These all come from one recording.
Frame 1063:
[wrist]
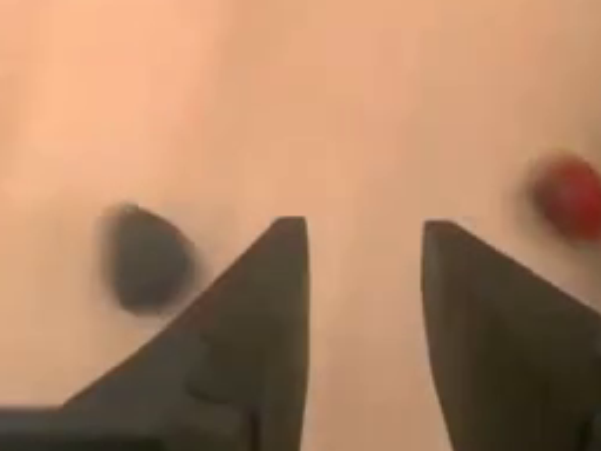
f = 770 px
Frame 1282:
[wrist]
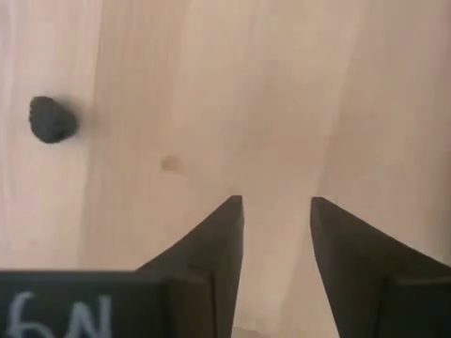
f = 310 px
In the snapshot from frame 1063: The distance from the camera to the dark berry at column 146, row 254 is 7.8 in.
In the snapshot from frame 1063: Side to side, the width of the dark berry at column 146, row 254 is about 1.0 in.
